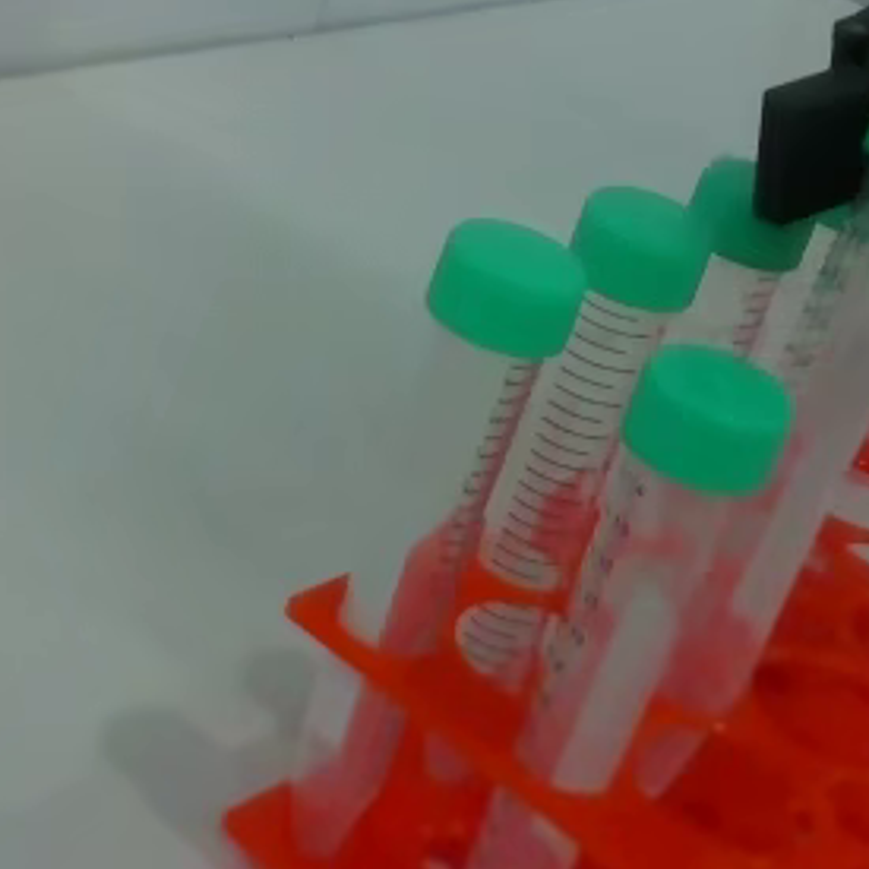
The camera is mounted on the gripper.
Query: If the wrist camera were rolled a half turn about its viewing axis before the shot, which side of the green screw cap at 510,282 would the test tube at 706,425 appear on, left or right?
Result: left
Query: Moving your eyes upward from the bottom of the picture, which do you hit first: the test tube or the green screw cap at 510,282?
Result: the test tube
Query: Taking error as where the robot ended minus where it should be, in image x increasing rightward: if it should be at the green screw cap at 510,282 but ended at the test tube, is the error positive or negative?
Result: positive
